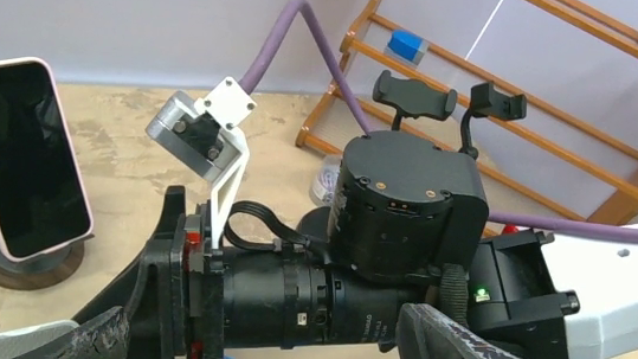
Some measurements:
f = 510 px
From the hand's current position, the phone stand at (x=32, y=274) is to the left.
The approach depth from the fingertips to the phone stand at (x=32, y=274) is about 0.190 m.
